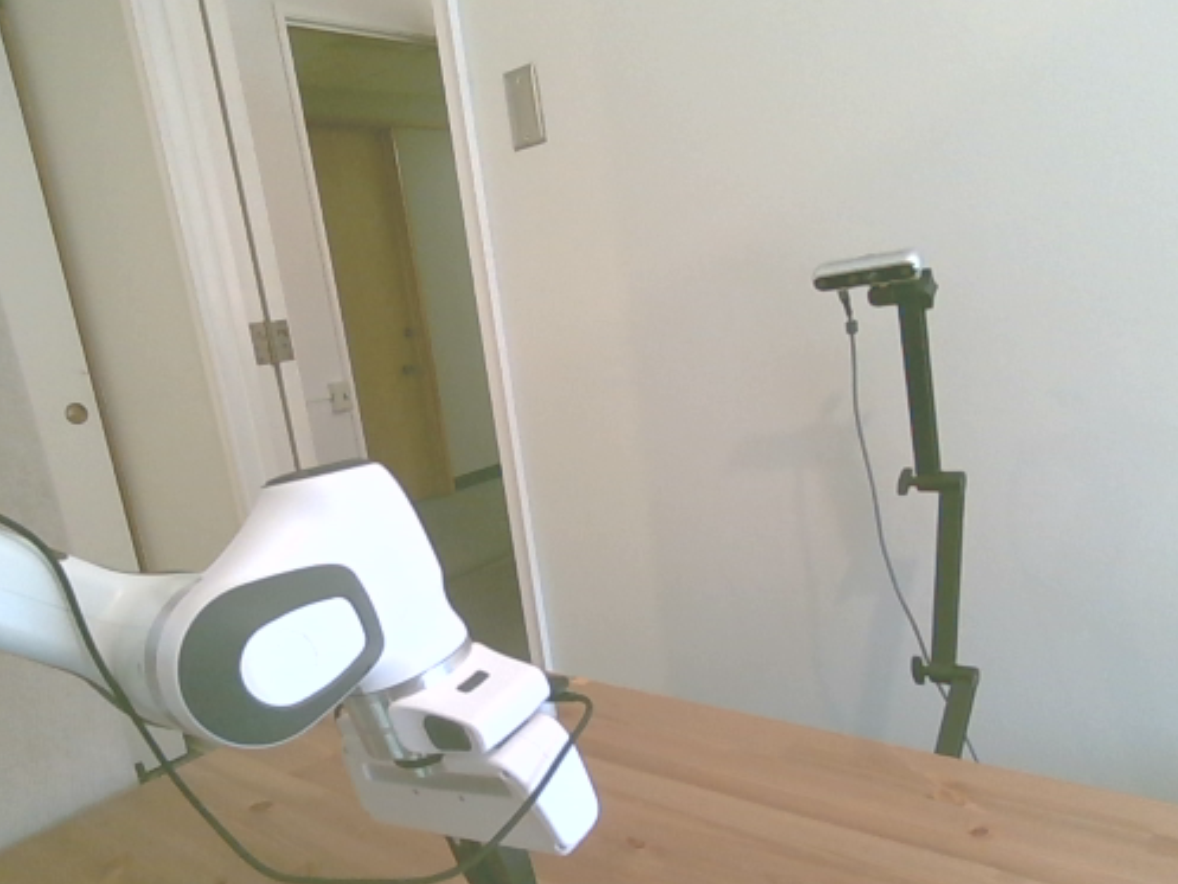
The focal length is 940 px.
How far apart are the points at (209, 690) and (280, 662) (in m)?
0.036
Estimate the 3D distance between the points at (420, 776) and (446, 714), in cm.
9.7
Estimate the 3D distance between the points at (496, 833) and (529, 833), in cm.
3.1
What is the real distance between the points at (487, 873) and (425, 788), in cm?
7.4
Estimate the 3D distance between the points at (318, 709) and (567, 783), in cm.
14.9
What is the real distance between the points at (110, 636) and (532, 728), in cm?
24.7
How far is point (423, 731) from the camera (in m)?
0.547
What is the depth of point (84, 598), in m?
0.532
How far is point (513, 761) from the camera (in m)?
0.528
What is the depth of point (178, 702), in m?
0.481
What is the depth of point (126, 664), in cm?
52.7
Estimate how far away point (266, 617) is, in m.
0.471
